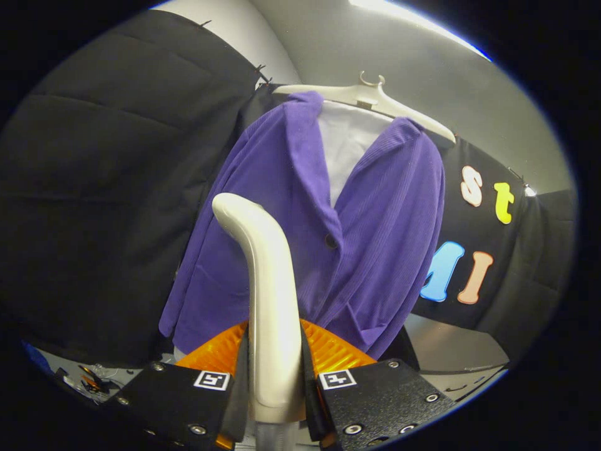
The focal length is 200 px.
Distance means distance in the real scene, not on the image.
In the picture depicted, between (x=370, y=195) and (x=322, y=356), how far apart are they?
0.242 meters

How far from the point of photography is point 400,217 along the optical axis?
0.267m

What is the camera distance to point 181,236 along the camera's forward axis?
77.1cm

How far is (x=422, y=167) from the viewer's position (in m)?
0.272

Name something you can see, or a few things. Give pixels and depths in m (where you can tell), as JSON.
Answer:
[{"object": "white hanger", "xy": [368, 97]}, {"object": "grey ledge", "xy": [449, 351]}, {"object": "garment steamer", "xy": [265, 282], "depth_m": 0.119}, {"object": "purple jacket", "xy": [306, 238], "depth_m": 0.270}]

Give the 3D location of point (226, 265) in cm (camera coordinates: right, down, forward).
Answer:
(-11.1, 7.0, 29.1)

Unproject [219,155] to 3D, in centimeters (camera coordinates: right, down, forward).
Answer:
(-37.6, -38.9, 87.5)

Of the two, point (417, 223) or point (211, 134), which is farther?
point (211, 134)

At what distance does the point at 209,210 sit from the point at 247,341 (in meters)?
0.267

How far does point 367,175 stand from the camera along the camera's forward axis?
0.283 m

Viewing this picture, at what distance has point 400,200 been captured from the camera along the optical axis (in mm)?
259

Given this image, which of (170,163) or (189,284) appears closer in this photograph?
(189,284)

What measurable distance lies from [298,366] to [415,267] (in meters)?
0.249

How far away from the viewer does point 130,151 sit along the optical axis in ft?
1.581

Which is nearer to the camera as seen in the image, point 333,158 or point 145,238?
point 333,158

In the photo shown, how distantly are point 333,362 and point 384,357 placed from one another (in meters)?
0.439

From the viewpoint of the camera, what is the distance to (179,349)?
0.894ft

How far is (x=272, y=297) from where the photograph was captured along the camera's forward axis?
4.40 inches
